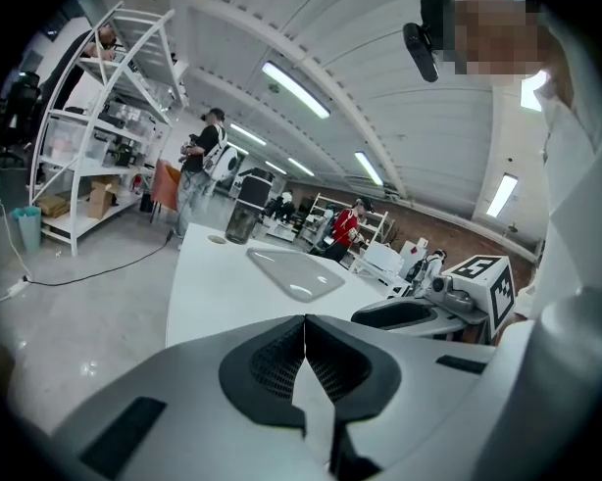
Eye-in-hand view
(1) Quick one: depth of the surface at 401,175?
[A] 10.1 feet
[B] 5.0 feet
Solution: [A] 10.1 feet
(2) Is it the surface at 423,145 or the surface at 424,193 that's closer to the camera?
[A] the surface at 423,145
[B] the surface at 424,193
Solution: [A] the surface at 423,145
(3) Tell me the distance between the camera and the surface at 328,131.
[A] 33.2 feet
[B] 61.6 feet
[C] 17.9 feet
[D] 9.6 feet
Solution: [D] 9.6 feet
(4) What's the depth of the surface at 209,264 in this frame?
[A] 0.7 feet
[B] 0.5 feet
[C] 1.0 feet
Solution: [C] 1.0 feet
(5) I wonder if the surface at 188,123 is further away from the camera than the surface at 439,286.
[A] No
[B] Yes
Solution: [B] Yes
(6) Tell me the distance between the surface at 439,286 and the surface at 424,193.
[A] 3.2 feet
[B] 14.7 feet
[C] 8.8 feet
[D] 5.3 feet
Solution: [B] 14.7 feet
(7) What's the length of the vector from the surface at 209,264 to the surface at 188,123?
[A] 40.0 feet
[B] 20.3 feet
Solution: [B] 20.3 feet
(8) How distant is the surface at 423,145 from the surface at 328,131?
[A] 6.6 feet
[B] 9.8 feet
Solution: [A] 6.6 feet
